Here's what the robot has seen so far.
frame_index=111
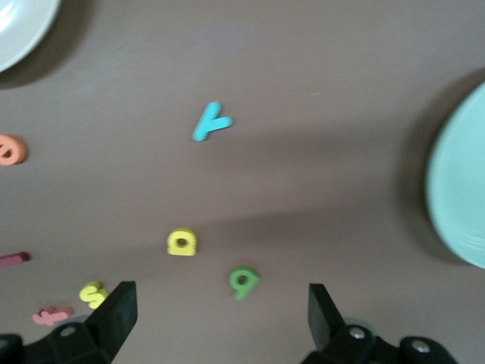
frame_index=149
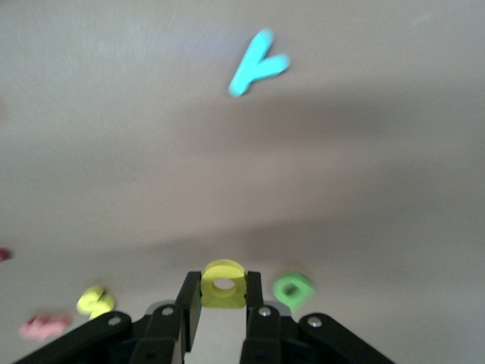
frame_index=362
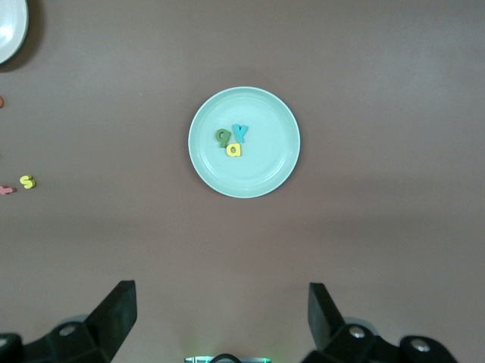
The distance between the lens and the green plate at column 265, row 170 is 0.554m.
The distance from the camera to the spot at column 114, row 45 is 0.506m.
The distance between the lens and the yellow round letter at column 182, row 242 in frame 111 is 0.281m.
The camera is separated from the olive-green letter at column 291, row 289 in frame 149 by 0.216m.
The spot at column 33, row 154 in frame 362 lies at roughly 0.554m from the camera.
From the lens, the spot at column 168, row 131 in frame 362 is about 0.542m away.
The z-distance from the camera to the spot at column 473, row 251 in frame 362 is 0.598m.
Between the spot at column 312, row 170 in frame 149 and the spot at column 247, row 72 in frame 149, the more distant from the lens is the spot at column 312, row 170 in frame 149.
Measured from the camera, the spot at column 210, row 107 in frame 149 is 0.174m away.
